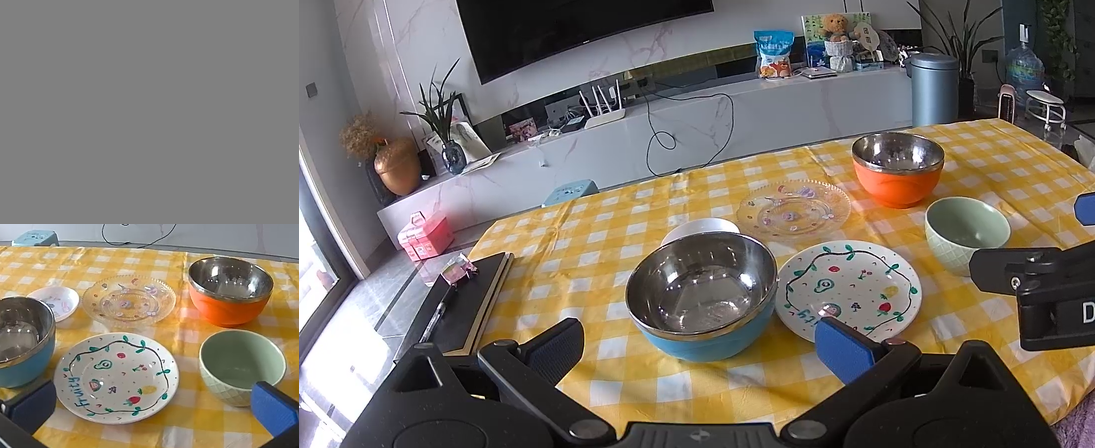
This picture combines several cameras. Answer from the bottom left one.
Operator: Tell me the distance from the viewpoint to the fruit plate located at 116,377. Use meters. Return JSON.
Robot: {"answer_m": 0.350}
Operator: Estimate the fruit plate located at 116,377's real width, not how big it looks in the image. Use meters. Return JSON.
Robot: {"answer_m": 0.145}
